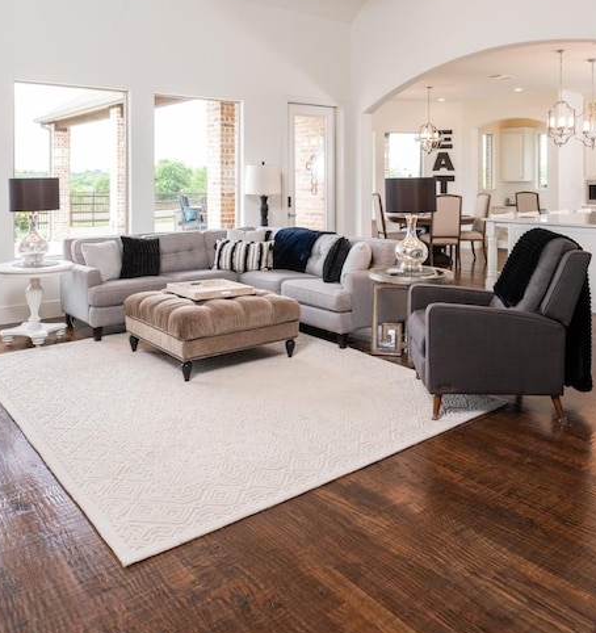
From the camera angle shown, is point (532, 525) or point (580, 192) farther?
point (580, 192)

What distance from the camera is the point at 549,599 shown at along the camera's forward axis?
6.62ft

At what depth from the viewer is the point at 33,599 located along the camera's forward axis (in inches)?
80.0

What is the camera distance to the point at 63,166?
6.24 metres

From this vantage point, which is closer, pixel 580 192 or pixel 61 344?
pixel 61 344

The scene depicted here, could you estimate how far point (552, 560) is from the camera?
222 cm

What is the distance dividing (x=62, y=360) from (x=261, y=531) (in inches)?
109

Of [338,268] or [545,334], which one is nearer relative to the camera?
[545,334]

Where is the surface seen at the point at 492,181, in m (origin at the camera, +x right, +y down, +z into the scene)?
(3.93, -2.72, 12.87)

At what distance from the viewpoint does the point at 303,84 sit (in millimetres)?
7736

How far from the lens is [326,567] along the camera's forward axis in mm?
2191

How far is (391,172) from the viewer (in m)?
12.2

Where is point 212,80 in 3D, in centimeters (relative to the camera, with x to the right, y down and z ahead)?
(-94, -259, 694)

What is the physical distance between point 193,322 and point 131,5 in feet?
12.9

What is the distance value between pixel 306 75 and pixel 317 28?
62 cm

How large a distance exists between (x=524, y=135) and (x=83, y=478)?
11765 millimetres

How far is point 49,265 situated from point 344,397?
2.90 m

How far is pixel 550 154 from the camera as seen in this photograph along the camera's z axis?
11137 millimetres

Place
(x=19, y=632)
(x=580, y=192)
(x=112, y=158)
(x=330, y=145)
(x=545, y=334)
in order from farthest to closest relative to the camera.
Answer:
(x=580, y=192), (x=330, y=145), (x=112, y=158), (x=545, y=334), (x=19, y=632)

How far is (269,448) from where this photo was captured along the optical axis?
3106mm

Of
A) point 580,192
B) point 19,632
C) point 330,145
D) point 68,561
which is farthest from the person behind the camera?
point 580,192

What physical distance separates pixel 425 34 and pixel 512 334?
4908mm

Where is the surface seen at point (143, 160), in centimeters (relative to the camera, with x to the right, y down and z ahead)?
(-158, -160, 654)
